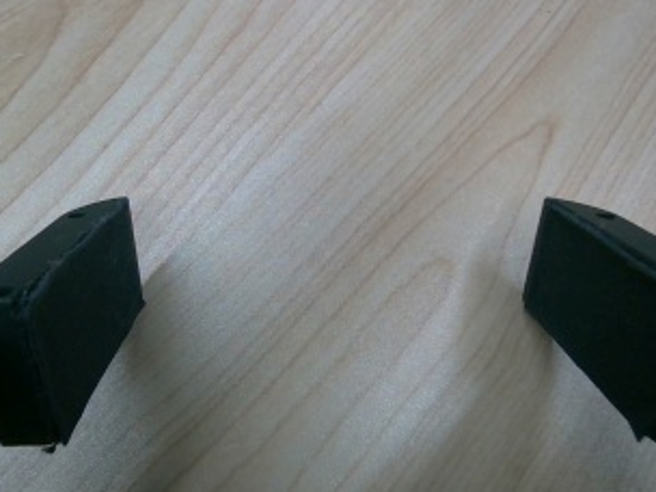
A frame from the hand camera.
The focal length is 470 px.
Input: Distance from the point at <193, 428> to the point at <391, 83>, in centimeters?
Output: Around 9.6 cm.
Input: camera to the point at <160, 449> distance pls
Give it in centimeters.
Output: Around 8.9 cm.
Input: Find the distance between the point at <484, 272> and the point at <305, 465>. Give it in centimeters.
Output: Around 5.6 cm.
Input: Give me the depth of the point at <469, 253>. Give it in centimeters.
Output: Around 10.9 cm.
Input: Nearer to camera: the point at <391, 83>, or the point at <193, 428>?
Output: The point at <193, 428>.
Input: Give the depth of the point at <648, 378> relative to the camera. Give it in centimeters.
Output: Around 7.1 cm.
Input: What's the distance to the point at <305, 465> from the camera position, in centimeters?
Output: Around 9.0 cm.
